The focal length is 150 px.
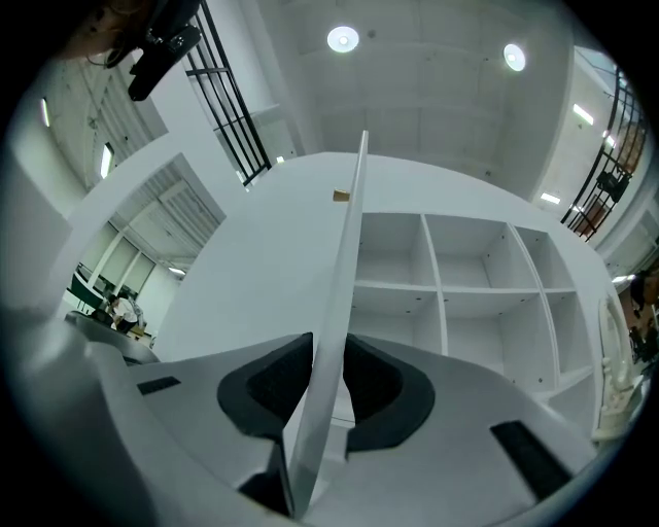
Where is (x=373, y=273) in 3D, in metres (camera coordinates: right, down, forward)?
(0.198, 0.059, 0.691)

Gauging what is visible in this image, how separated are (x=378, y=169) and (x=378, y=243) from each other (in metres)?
1.047

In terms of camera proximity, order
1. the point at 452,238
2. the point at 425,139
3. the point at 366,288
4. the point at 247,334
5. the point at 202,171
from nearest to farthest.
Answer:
the point at 366,288 → the point at 452,238 → the point at 247,334 → the point at 202,171 → the point at 425,139

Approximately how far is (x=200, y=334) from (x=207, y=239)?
7.168 ft

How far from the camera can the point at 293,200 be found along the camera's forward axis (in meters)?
1.255

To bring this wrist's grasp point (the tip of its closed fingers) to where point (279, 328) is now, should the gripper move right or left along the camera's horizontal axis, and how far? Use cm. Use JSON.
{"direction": "left", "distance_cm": 21.6}

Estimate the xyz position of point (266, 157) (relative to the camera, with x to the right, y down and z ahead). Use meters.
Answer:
(-0.979, -1.580, 2.045)

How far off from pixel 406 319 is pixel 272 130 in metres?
4.477

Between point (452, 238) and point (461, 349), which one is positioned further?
point (452, 238)

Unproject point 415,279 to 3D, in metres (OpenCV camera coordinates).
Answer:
(0.350, 0.078, 0.585)

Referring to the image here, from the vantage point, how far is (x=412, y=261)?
2.112 ft

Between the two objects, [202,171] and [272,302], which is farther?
[202,171]

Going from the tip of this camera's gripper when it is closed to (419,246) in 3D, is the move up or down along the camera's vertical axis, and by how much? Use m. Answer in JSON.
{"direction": "up", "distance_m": 0.105}

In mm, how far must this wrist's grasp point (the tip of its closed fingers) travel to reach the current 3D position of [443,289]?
390

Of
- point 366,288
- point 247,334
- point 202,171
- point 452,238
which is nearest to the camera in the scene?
point 366,288

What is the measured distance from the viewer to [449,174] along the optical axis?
111.6 cm

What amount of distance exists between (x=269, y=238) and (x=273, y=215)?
0.268m

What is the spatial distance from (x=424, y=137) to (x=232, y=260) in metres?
4.868

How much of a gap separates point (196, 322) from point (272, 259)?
0.620 m

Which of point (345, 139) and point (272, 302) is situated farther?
point (345, 139)

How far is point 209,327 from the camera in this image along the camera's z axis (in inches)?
27.33

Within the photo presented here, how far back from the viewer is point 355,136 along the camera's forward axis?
11.130 ft

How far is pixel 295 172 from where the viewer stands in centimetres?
168.7

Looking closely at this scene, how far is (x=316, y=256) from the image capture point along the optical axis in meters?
0.838

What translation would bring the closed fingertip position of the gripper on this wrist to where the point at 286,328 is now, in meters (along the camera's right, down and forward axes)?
(-0.181, 0.247, 0.528)

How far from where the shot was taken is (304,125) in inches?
108.58

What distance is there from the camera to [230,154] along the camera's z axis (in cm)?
155.9
